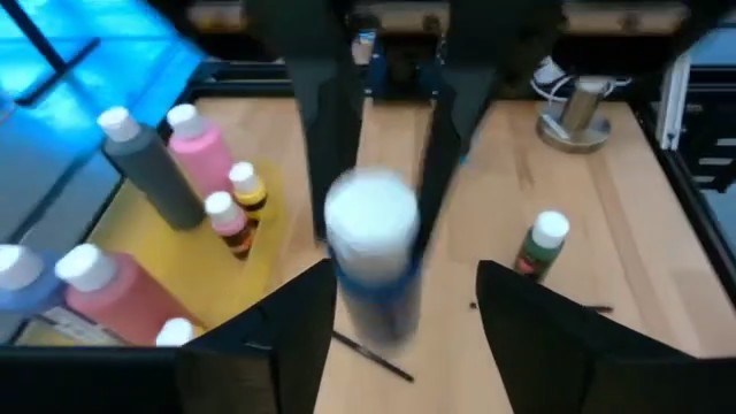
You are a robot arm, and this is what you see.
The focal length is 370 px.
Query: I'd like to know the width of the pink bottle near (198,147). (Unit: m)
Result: 0.048 m
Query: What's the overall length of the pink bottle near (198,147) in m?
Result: 0.096 m
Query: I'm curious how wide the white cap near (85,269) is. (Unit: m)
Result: 0.034 m
